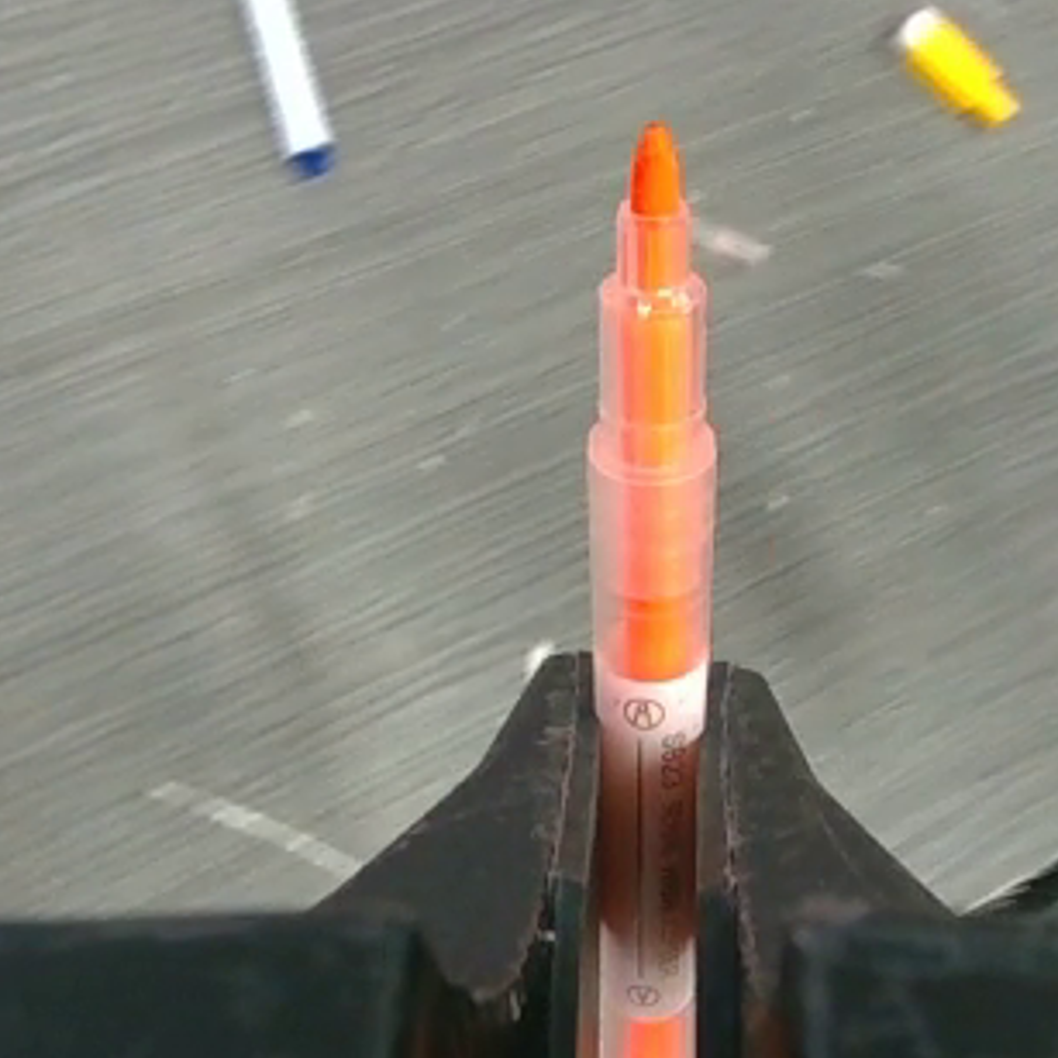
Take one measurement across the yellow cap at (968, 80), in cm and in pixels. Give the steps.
Real span ≈ 4.2 cm
Edges: (907, 19), (1007, 119)
Span in the image = sqrt((1007 - 907)^2 + (119 - 19)^2) = 141 px
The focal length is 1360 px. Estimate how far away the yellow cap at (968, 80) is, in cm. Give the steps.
Distance from the camera = focal length * real span / span in the image = 1360 * 4.2 / 141 = 40.5 cm
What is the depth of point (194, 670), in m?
0.319
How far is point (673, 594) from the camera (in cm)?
11.0
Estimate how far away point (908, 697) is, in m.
0.379
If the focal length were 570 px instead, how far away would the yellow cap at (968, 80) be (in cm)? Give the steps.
Distance from the camera = focal length * real span / span in the image = 570 * 4.2 / 141 = 17.0 cm
